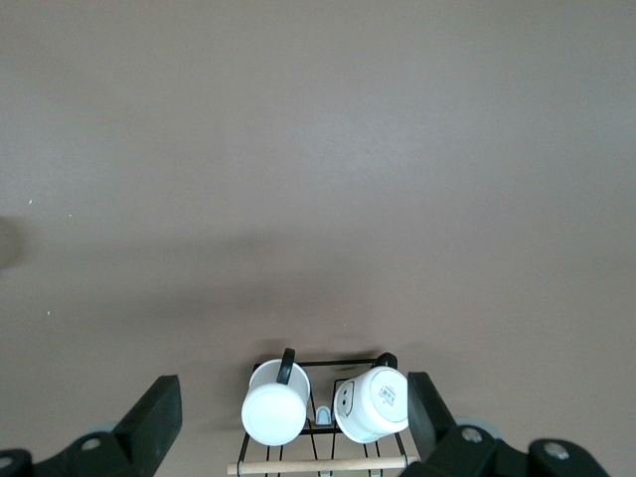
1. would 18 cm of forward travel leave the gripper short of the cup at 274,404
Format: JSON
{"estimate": true}
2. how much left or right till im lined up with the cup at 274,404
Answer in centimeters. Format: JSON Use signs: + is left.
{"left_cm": 4.8}
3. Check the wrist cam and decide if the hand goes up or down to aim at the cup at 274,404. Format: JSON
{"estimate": "down"}
